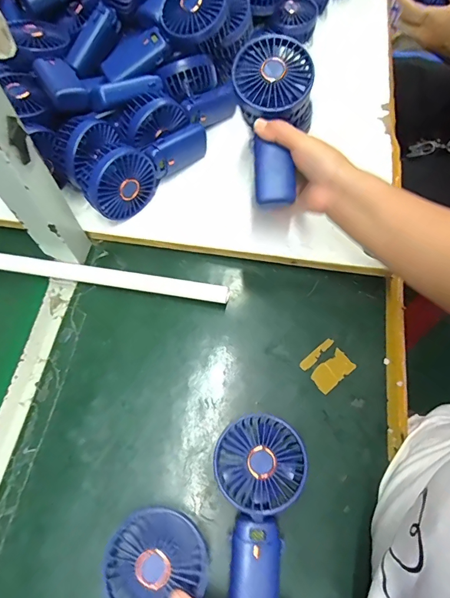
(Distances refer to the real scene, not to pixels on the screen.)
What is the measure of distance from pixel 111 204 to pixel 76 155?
0.066m

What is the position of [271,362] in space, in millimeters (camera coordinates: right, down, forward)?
(54, 74, 446)

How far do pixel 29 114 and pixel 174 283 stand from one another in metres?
0.269

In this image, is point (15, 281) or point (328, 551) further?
point (15, 281)

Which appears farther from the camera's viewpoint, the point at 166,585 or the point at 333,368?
the point at 333,368

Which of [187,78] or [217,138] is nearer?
[187,78]

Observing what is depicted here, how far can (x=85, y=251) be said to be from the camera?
482 mm

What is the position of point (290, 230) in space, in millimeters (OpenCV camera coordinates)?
(84, -88, 498)

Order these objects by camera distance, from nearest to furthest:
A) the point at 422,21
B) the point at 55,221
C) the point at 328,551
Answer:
the point at 328,551, the point at 55,221, the point at 422,21

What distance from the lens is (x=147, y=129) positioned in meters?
0.486

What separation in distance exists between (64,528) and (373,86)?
2.483 feet

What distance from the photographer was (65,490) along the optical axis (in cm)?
38.6

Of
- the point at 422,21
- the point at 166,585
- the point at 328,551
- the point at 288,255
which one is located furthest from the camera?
the point at 422,21

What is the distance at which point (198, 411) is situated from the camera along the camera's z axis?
42.3cm

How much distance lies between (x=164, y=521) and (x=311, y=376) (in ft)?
0.700

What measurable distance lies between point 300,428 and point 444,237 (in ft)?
0.803

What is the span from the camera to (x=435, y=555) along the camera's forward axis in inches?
9.13

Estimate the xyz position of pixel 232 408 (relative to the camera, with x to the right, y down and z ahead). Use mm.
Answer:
(8, 121, 425)

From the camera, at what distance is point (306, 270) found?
0.499 m

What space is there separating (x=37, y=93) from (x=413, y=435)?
1.986 ft

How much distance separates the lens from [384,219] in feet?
1.257

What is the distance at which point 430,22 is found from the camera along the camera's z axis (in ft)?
1.871

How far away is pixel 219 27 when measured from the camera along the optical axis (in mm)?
479
